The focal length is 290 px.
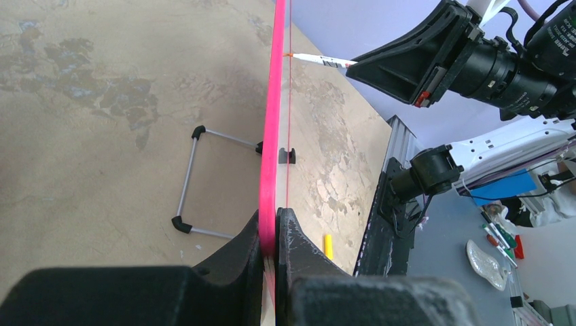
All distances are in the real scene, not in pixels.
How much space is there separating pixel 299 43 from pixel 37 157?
0.614 metres

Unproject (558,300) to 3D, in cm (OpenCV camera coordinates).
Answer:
(84.0, 42.4, 91.3)

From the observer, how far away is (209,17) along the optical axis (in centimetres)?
56.5

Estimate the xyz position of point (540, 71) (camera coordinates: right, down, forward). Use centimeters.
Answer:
(25.1, -9.5, 29.2)

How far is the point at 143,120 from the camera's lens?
0.383 metres

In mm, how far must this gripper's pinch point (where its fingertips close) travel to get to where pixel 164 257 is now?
232

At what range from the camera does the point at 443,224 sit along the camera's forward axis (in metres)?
0.753

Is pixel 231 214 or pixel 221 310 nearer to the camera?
pixel 221 310

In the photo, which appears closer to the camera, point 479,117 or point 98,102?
point 98,102

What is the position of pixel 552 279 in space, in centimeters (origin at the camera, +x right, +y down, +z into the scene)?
(84.6, 36.9, 93.9)

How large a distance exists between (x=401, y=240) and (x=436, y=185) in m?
0.132

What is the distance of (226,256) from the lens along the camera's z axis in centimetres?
8.5

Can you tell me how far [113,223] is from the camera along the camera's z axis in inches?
12.09

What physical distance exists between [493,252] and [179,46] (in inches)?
38.60

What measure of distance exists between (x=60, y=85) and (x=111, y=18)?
0.491 feet

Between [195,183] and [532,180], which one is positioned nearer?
[195,183]

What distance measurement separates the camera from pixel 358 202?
587 mm

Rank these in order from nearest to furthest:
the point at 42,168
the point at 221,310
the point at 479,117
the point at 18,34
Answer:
the point at 221,310, the point at 42,168, the point at 18,34, the point at 479,117

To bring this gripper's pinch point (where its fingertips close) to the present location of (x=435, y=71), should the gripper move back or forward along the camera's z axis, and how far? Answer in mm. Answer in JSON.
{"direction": "forward", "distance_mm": 152}

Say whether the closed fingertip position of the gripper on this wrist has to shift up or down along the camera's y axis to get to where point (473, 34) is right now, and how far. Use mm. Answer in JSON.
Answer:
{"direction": "up", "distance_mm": 145}

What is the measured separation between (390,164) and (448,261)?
0.873ft

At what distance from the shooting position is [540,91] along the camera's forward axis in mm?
298

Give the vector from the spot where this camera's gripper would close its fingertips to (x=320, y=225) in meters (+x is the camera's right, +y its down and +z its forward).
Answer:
(0.056, 0.075, 0.344)

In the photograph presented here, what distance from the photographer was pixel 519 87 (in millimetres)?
299

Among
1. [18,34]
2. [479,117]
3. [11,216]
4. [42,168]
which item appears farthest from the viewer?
[479,117]

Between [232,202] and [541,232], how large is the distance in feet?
3.679

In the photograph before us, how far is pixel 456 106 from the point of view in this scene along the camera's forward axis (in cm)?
79.6
